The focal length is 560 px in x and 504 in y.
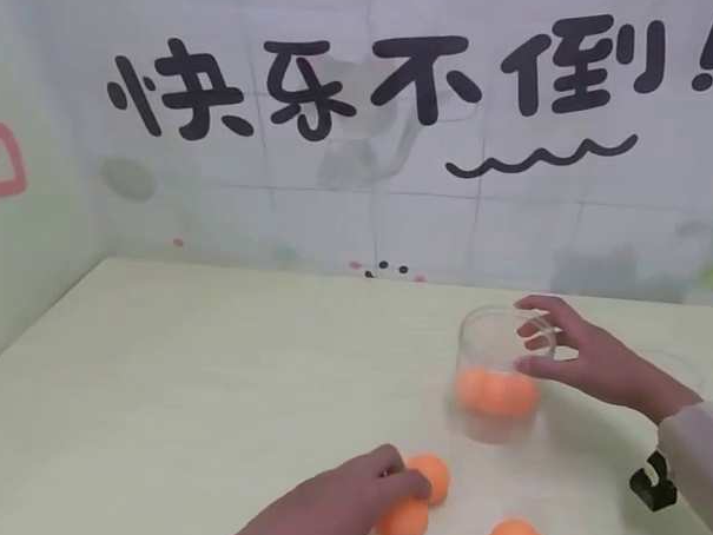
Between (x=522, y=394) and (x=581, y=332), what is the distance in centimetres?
8.6

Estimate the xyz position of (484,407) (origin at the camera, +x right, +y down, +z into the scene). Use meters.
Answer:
(0.114, 0.138, 0.496)

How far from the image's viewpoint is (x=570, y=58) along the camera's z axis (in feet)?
1.690

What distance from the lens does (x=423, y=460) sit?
473mm

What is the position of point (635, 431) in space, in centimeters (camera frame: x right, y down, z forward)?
(26.9, 17.5, 51.7)

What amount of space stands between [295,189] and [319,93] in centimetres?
13.4

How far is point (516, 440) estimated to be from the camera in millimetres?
504

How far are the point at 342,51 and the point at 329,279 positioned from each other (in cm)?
31.8

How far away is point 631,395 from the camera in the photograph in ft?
1.319

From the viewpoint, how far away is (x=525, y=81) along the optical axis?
0.537 metres

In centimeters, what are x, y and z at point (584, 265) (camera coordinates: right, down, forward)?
(27.6, -0.3, 65.5)

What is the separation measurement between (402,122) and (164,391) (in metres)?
0.378

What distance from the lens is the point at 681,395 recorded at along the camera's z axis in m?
0.395

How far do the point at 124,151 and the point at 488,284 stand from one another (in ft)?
1.520

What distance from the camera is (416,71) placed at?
1.826ft

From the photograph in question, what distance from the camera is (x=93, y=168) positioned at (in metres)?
0.700

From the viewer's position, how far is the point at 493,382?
1.601 feet
